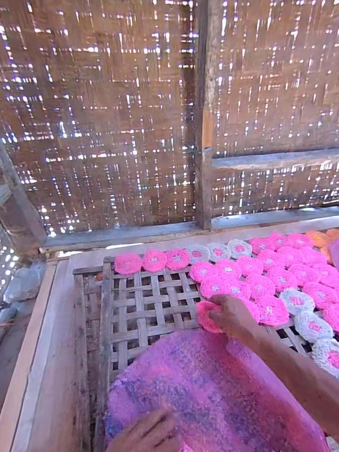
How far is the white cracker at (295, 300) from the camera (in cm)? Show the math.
Opposite edges: (280, 298), (312, 298)
True size ≈ 8.2 cm
Size in pixels = 312 - 280 = 32 px
Focal length ≈ 230 px
Depth = focal length * true size / size in pixels = 230 * 8.2 / 32 = 58.9 cm
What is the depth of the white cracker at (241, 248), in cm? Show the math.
Opposite edges: (228, 247), (251, 247)
True size ≈ 7.6 cm
Size in pixels = 251 - 228 = 23 px
Depth = focal length * true size / size in pixels = 230 * 7.6 / 23 = 76.0 cm
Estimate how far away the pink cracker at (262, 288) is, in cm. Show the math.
Opposite edges: (249, 287), (275, 287)
True size ≈ 6.9 cm
Size in pixels = 275 - 249 = 26 px
Depth = focal length * true size / size in pixels = 230 * 6.9 / 26 = 61.0 cm
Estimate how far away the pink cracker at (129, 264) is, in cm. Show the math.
Opposite edges: (113, 264), (142, 264)
True size ≈ 8.3 cm
Size in pixels = 142 - 113 = 29 px
Depth = focal length * true size / size in pixels = 230 * 8.3 / 29 = 65.8 cm
